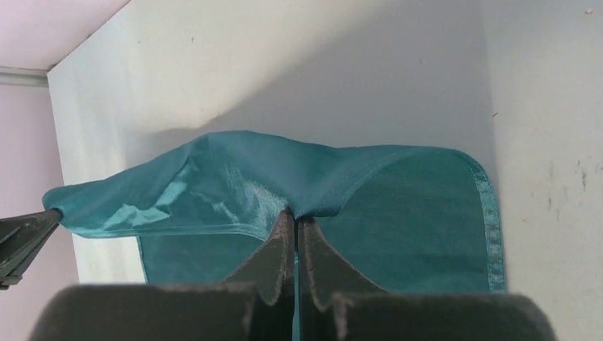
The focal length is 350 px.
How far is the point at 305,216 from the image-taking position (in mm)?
134

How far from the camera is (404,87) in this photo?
0.23 metres

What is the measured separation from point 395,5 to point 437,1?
0.03 metres

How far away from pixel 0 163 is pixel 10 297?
0.883 feet

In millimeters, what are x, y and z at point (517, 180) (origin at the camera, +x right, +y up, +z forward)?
(121, -6, 195)

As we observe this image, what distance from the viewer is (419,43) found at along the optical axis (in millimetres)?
222

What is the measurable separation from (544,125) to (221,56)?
10.94 inches

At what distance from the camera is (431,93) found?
0.22 m

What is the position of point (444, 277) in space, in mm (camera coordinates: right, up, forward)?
(93, -70, 225)

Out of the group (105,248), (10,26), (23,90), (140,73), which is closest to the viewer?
(140,73)

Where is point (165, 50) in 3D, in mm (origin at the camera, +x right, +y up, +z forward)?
(-160, 141, 409)

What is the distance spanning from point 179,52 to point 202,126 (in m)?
0.09

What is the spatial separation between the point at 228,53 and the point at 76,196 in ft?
0.77

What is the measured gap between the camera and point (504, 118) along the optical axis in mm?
196

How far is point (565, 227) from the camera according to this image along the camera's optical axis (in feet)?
0.60

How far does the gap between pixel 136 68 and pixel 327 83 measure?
0.31 metres

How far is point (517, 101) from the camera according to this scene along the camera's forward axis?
0.628 feet

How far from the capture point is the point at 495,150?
0.20 metres

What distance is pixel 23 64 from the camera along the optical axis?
671 mm

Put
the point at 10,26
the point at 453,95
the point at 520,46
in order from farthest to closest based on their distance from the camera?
the point at 10,26
the point at 453,95
the point at 520,46

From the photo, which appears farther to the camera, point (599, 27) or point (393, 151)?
point (393, 151)

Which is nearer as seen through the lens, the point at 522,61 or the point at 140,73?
the point at 522,61

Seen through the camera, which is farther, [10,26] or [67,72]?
[67,72]
